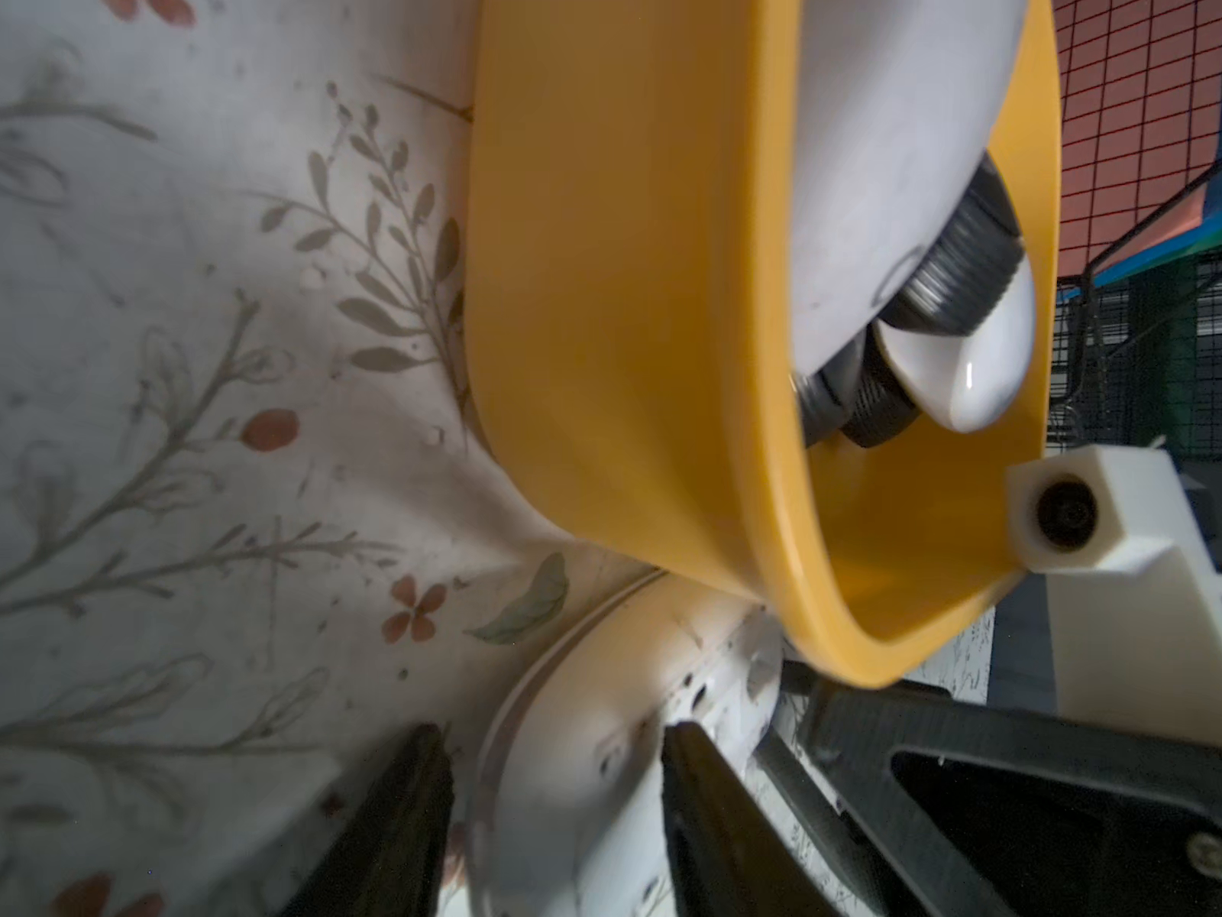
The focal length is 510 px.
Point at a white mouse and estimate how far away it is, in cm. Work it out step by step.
Position in the image: (974, 380)
Opposite edges: (904, 387), (1034, 329)
Size in the image = sqrt((1034 - 904)**2 + (387 - 329)**2) = 142 px
Actual size ~ 4.6 cm
Distance from the camera = focal length * actual size / size in the image = 510 * 4.6 / 142 = 16.5 cm
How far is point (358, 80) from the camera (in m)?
0.083
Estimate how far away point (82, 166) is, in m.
0.062
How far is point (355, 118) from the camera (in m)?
0.083
